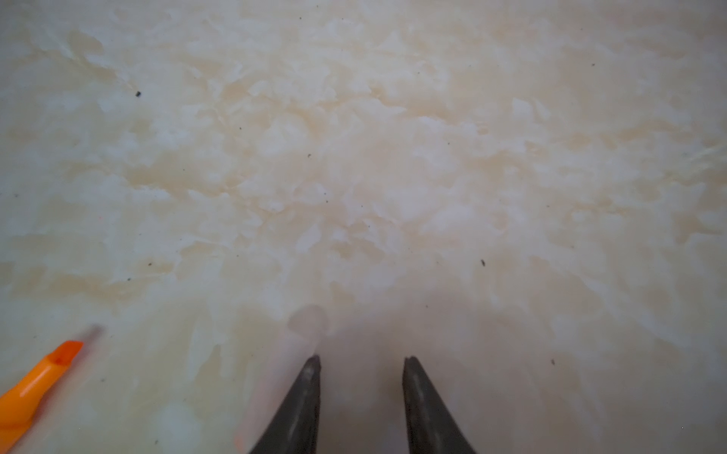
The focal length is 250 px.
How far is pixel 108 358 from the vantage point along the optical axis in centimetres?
9.8

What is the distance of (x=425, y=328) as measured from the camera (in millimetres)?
107

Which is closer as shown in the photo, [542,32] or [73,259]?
[73,259]

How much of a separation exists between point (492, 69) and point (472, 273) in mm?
127

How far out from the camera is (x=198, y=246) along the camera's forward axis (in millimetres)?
114

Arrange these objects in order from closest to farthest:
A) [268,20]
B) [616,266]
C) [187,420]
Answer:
[187,420]
[616,266]
[268,20]

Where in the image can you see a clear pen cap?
[303, 333]

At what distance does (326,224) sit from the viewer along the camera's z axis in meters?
0.121

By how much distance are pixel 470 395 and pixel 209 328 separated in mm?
107

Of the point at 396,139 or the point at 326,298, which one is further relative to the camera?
the point at 396,139

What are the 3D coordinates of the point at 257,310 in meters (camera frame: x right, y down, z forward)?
(-0.043, 0.032, 0.106)

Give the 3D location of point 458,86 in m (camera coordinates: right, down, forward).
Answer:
(0.059, -0.081, 0.154)

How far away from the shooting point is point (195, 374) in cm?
9.7

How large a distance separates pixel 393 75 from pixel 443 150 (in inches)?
2.22

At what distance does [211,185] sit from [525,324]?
156 mm

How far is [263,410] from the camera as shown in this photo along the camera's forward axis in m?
0.095

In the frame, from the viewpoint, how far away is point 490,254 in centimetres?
11.9

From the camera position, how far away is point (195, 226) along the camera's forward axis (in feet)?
0.384
